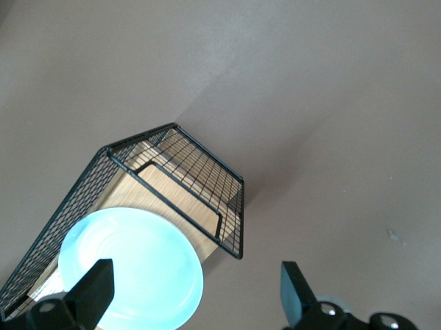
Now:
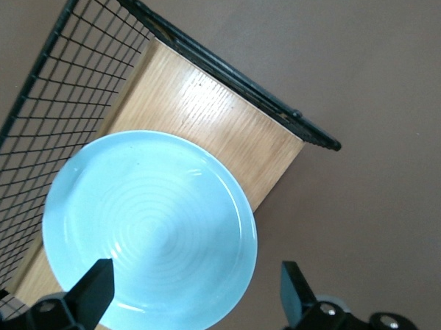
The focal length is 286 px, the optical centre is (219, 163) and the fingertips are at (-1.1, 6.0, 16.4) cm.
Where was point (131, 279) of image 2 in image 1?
[121, 296]
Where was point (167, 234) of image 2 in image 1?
[145, 269]
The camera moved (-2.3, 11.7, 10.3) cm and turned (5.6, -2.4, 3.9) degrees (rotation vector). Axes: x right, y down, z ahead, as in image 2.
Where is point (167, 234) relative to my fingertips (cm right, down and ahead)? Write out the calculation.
Same point in image 1: (145, 269)
Lens distortion: small
Without the rotation = (145, 269) rotated by (-5.6, 2.4, -3.9) degrees = (163, 306)
Shift in y = 306 - 234 = 72 px
Pixels from centre = 306 - 163 = 143 px
Depth = (focal length * move down - pixels from centre * move ahead) / shift = (286 * 11.7 - 143 * 10.3) / 72 = (3346.2 - 1472.9) / 72 = 1873.3 / 72 = 26.0 cm
Right of the camera = (x - centre x) * depth / focal length = (167 - 219) * 26.0 / 286 = -4.7 cm
Down from the camera = (y - centre y) * depth / focal length = (234 - 163) * 26.0 / 286 = 6.5 cm
Offset = (right, down, depth) - fingertips = (-4.7, 6.5, 26.0) - (-1.1, 6.0, 16.4) = (-3.6, 0.5, 9.6) cm
Would closing now pinch that exact spot? no
